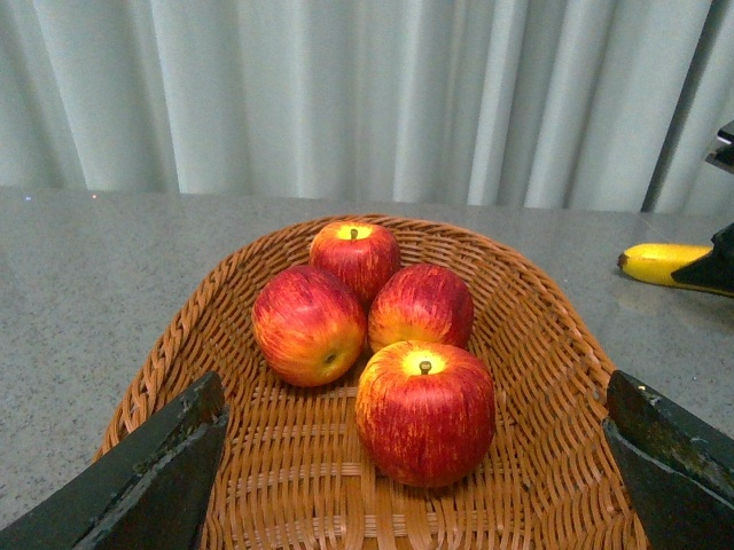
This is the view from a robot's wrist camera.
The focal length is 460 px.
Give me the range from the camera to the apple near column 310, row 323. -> That's 26.2 cm.
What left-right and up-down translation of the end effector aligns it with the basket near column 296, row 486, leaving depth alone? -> Correction is 4.6 cm left and 14.0 cm down.
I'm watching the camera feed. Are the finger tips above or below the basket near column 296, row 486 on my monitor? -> The finger tips appear above the basket near column 296, row 486 in the picture.
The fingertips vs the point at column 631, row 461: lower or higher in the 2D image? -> The fingertips are higher in the 2D image.
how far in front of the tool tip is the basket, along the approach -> About 7.0 cm along the axis.
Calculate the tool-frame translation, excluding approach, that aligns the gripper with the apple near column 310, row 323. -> Move the gripper 4.2 cm left and 8.5 cm down.
